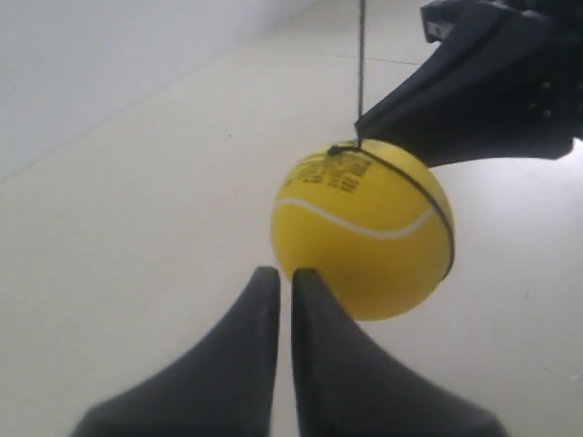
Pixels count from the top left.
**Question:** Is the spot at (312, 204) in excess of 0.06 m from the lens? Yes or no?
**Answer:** yes

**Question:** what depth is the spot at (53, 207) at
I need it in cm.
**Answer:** 46

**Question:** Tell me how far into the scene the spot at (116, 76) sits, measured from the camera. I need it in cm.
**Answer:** 59

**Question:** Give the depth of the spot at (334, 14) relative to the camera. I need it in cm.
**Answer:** 91

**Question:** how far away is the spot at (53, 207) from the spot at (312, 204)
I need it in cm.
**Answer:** 40

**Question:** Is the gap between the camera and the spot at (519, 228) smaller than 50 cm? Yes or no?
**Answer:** yes

